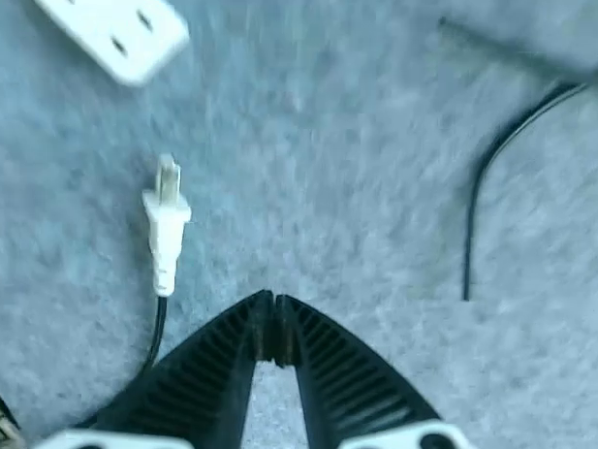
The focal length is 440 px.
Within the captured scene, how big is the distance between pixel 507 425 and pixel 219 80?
0.685 feet

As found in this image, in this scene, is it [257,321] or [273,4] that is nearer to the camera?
[257,321]

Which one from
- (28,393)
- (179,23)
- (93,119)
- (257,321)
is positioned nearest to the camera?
(257,321)

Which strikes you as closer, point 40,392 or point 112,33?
point 112,33

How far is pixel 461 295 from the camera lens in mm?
195

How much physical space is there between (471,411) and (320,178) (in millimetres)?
136

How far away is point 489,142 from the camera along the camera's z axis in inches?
7.14

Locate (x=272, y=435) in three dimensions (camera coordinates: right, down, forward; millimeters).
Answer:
(-12, 99, 206)

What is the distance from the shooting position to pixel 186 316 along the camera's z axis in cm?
18.8

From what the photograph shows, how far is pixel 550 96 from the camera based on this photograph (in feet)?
0.589

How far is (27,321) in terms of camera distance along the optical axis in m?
0.184

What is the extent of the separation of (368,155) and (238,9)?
74 millimetres

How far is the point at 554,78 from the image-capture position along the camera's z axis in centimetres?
17.8

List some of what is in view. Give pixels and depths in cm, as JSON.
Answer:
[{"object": "lone white outlet socket", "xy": [115, 29], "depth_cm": 14.7}, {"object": "loose white two-prong plug", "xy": [165, 227], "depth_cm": 17.0}]

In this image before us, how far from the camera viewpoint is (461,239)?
19.0 centimetres

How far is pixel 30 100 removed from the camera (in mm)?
164

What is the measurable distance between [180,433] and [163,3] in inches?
5.16

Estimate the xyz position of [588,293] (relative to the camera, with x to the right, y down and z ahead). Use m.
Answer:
(0.134, 0.032, 0.200)
